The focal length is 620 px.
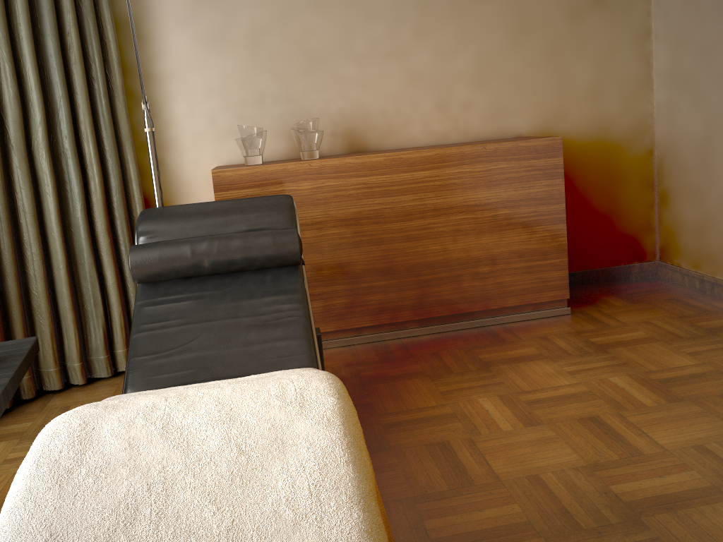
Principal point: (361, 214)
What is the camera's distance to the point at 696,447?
1847 millimetres

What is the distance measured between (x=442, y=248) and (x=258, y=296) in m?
1.18

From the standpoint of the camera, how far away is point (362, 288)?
116 inches

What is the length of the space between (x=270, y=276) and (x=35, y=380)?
134 cm

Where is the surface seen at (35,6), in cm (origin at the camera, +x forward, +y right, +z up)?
(261, -136, 87)

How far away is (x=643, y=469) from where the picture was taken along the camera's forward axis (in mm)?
1758

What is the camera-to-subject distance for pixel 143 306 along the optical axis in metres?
2.04

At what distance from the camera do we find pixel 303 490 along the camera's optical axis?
1020 mm

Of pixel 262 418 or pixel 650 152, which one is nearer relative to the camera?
pixel 262 418

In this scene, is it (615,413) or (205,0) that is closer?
(615,413)

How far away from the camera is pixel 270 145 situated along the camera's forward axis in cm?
324

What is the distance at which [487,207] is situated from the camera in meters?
3.01

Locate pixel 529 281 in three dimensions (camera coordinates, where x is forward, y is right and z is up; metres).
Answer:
(3.09, 0.83, -0.33)

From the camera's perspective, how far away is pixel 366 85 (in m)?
3.28

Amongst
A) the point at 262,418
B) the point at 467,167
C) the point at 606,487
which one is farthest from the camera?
the point at 467,167

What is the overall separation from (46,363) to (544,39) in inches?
115

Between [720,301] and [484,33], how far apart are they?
1.83m

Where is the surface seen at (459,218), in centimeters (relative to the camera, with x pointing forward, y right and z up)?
(299, 47, -2)

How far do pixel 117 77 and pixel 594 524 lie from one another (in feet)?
8.41

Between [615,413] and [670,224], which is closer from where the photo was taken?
[615,413]

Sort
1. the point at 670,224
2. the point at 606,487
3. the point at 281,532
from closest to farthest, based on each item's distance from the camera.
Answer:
the point at 281,532 < the point at 606,487 < the point at 670,224

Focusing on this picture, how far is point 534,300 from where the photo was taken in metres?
3.10

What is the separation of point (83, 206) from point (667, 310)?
2.79 meters
